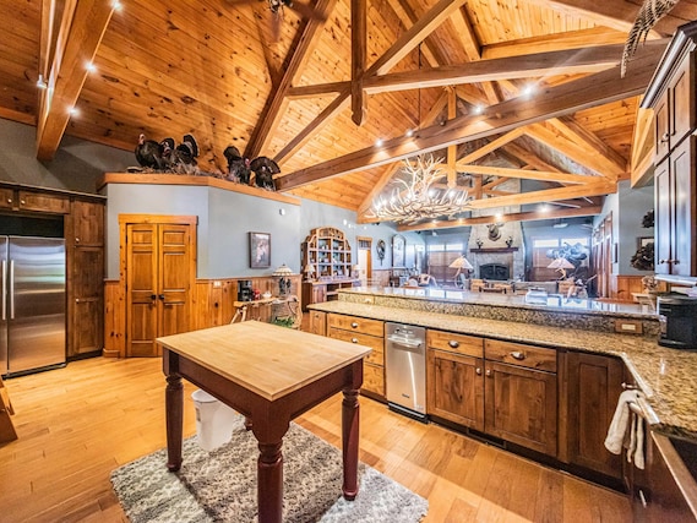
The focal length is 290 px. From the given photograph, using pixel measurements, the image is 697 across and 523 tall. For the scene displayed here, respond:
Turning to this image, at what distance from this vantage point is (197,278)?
4.50 m

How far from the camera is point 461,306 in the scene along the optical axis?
3.00 meters

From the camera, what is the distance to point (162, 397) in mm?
2986

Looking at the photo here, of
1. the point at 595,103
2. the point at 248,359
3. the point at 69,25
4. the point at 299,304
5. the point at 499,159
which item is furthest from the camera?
the point at 499,159

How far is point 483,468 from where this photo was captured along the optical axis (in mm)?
2116

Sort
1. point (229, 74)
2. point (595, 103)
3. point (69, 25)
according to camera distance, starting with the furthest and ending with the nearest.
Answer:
1. point (229, 74)
2. point (595, 103)
3. point (69, 25)

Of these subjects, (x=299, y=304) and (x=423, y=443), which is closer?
(x=423, y=443)

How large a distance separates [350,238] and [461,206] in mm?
4621

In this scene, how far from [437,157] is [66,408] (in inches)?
368

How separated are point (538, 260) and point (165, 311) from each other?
1222 centimetres

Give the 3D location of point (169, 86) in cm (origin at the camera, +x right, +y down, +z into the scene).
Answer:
(-277, -270, 427)

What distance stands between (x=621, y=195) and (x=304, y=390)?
21.3ft

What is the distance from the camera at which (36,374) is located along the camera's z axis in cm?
340

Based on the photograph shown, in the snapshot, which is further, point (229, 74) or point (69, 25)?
point (229, 74)

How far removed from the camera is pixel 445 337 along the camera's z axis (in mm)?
2514

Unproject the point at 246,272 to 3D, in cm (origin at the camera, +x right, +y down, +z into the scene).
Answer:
(-191, 20, 524)

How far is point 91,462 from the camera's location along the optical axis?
78.7 inches

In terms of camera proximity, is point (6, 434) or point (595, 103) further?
point (595, 103)

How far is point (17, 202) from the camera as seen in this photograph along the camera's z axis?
341 centimetres

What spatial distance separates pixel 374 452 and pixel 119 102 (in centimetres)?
560

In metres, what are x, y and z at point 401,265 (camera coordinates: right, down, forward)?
(2.14, 0.15, 12.24)

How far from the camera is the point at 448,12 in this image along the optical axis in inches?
125

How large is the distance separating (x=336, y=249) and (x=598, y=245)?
7.28 meters
